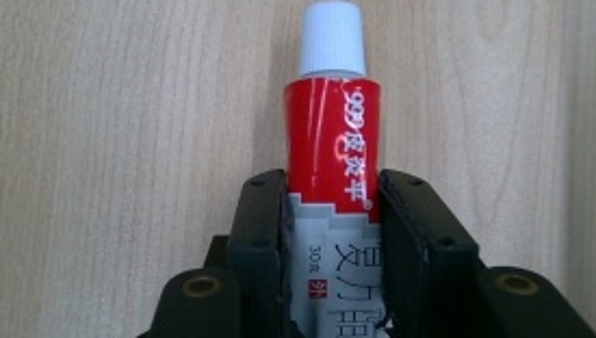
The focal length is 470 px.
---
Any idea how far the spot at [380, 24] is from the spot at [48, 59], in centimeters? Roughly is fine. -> 8
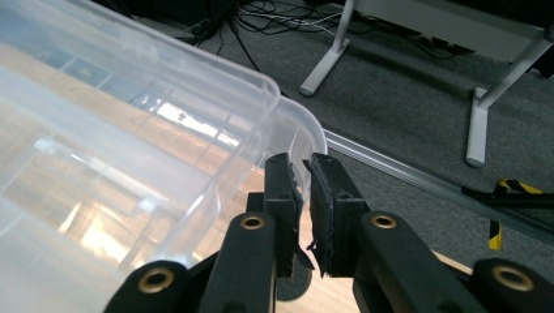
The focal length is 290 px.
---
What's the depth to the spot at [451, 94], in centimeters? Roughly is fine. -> 143
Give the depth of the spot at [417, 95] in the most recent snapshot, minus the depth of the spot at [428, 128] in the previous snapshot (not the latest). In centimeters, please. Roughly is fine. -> 128
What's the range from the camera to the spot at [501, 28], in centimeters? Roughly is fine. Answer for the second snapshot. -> 113
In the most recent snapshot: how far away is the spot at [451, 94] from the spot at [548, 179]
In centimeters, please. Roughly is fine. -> 54
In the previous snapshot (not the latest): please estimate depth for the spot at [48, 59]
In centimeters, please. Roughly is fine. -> 11
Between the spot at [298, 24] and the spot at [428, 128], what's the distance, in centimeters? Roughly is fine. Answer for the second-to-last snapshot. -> 4
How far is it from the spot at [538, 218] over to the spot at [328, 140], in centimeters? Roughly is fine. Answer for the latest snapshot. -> 84
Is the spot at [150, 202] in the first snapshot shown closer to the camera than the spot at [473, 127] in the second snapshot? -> yes
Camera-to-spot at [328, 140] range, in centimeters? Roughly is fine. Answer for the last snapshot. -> 120
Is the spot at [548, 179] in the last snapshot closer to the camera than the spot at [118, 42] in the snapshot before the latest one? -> no
